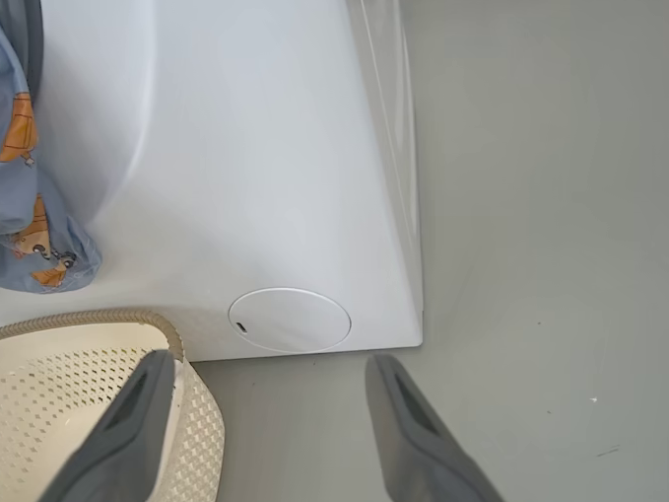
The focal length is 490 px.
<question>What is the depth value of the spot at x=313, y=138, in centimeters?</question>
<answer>26.5 cm.</answer>
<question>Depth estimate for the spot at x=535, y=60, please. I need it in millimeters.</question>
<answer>660 mm.</answer>
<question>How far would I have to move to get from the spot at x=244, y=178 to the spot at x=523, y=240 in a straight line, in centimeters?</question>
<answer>32.0 cm.</answer>
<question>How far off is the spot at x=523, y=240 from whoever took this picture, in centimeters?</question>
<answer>50.1 cm.</answer>
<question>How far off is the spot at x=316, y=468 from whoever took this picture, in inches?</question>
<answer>16.0 in.</answer>
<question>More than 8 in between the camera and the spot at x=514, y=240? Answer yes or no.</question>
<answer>Yes.</answer>
